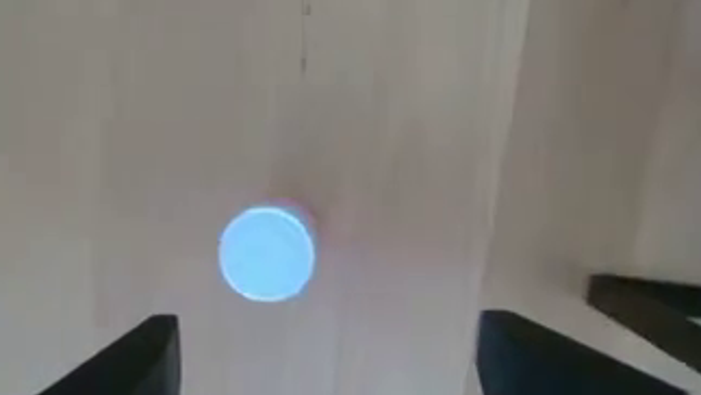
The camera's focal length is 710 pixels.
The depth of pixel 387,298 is 25.4 centimetres.
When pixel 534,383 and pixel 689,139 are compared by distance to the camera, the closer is pixel 534,383.
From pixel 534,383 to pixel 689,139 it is 18.8 centimetres.
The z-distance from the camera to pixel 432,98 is 24.9 centimetres.
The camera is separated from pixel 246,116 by 24.8 centimetres.
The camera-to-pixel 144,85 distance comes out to 24.7 centimetres.
